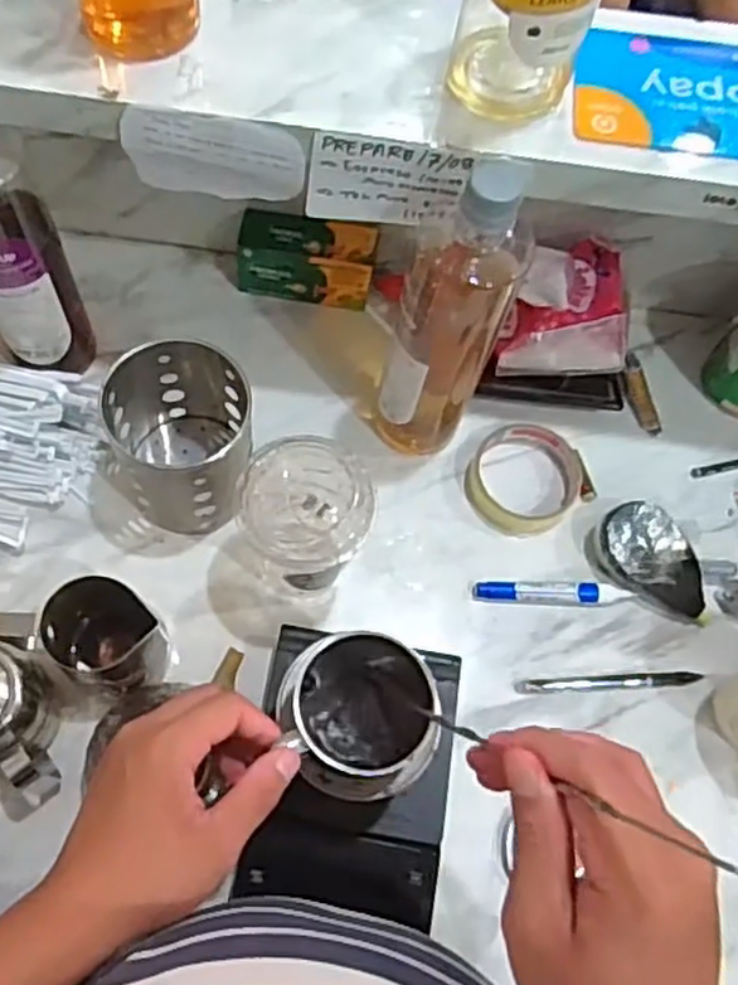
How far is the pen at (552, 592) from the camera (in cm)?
63.4
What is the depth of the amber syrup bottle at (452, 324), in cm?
57.3
